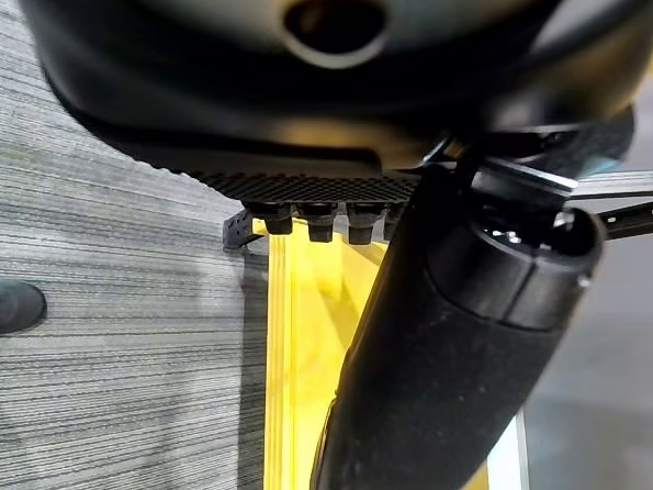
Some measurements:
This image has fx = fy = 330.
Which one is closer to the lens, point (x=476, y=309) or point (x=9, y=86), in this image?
point (x=476, y=309)
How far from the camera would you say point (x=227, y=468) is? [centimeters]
50.9 cm
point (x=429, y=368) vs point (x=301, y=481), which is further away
point (x=301, y=481)
